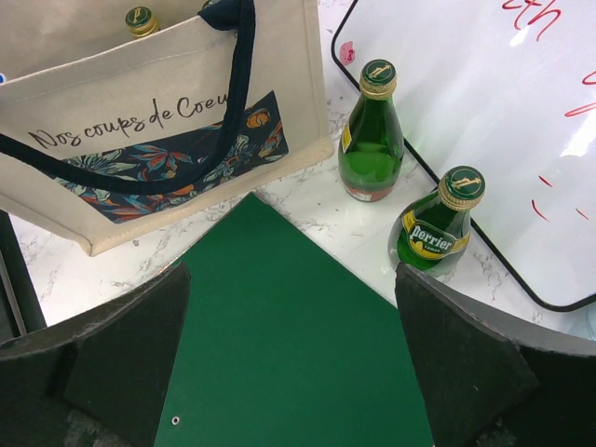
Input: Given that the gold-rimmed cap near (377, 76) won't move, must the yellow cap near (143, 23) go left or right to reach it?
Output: right
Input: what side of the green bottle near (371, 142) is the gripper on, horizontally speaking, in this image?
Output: left
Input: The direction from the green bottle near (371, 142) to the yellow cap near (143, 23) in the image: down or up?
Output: up
